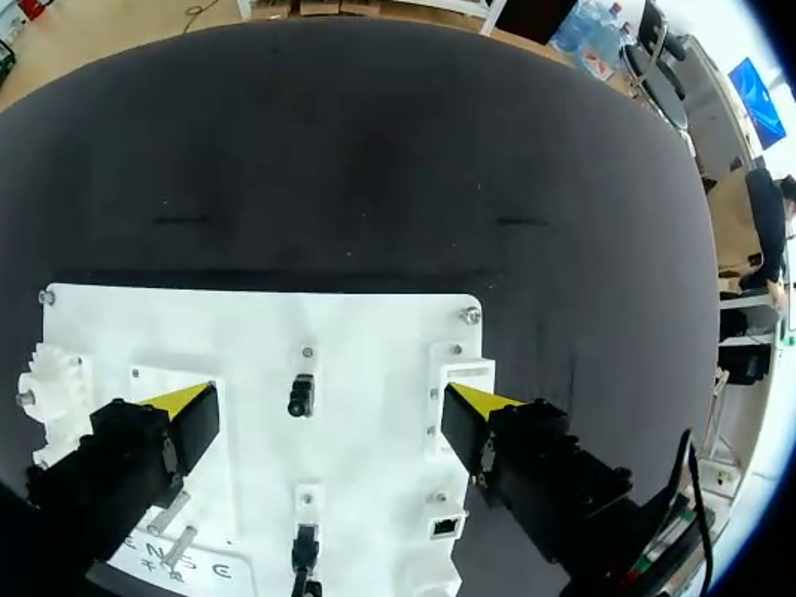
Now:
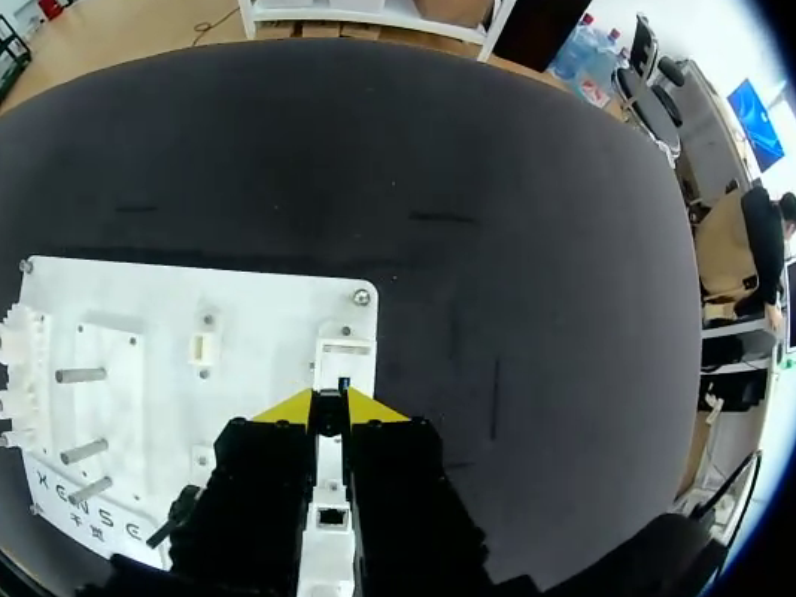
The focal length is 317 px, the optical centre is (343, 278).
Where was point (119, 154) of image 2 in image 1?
[148, 155]
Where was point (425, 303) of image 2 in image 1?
[517, 311]
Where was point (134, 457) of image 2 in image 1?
[223, 504]
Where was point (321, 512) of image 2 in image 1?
[436, 525]
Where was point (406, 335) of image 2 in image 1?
[502, 344]
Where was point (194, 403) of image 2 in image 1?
[295, 444]
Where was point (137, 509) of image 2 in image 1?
[229, 552]
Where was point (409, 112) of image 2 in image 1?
[481, 107]
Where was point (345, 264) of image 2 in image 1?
[444, 278]
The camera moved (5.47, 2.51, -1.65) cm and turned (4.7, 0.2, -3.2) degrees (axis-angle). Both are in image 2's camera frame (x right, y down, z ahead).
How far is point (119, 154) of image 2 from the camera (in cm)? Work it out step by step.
In image 1: (148, 155)
Lens distortion: too large to triangulate
Depth: about 19.8 cm
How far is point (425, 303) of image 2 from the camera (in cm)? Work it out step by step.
In image 1: (517, 311)
Lens distortion: too large to triangulate
Depth: about 18.5 cm
